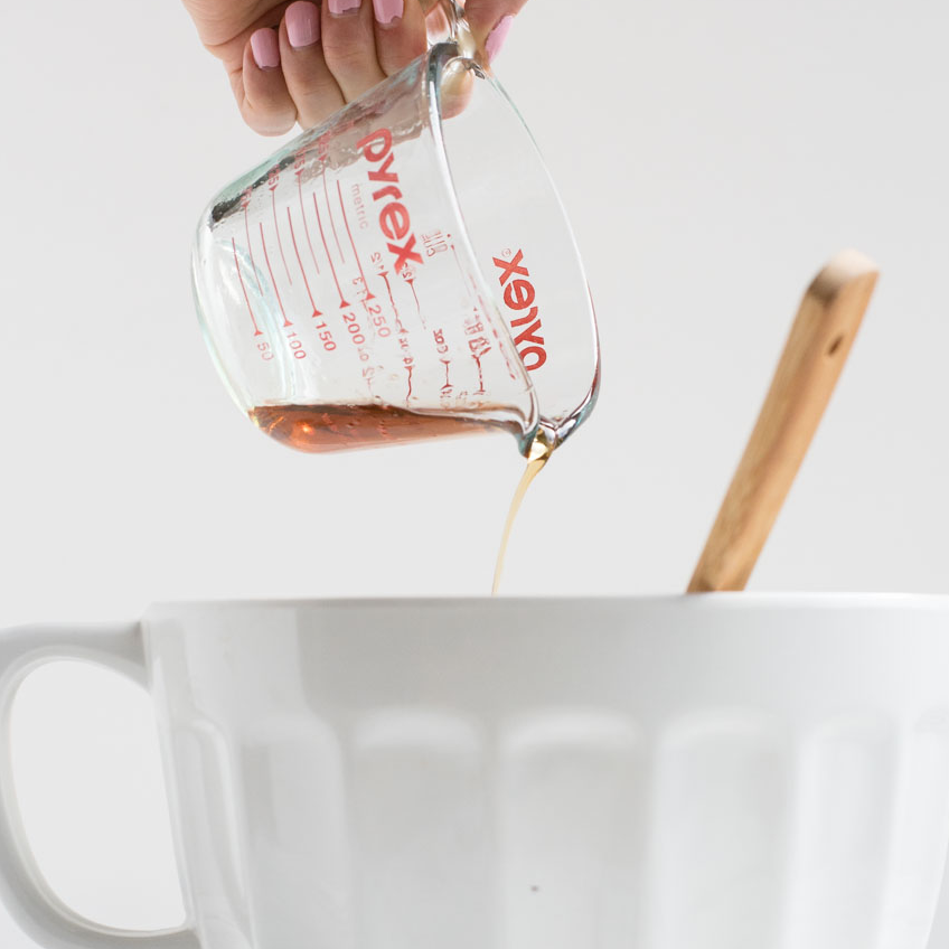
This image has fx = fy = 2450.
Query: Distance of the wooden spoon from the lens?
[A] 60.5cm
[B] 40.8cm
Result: A
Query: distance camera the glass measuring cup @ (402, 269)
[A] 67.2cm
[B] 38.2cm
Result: A
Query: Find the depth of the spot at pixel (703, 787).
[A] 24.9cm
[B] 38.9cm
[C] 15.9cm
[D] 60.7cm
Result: D
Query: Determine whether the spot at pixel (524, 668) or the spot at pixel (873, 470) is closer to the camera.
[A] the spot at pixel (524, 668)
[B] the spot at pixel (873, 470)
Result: A
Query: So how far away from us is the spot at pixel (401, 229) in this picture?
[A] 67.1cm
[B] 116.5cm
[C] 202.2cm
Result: A
